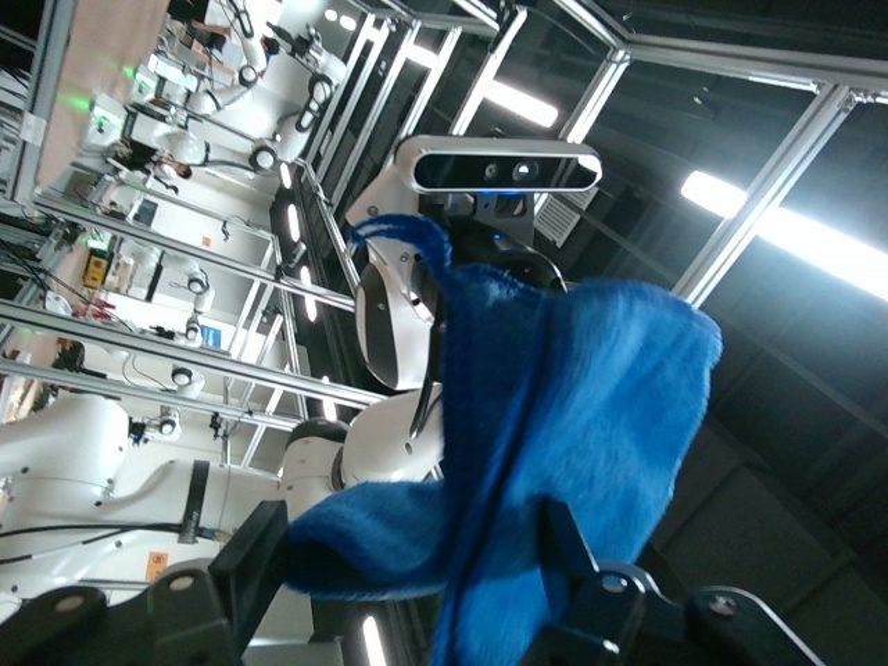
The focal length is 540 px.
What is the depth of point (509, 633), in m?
0.149
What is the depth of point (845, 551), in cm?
183.0
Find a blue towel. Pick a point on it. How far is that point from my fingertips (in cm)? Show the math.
Where the fingertips would meet: pixel (414, 542), depth ≈ 16.4 cm
Blue towel: pixel (577, 389), depth ≈ 14.2 cm
Ahead = object depth - fingertip depth = 14.2 - 16.4 = -2.2 cm
Right of the fingertips ≈ 4.4 cm
Down from the fingertips ≈ -4.9 cm
Straight-line distance = sqrt(ahead^2 + right^2 + down^2) = sqrt((-2.2)^2 + 4.4^2 + (-4.9)^2) = 6.9 cm
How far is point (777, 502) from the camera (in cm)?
198.8
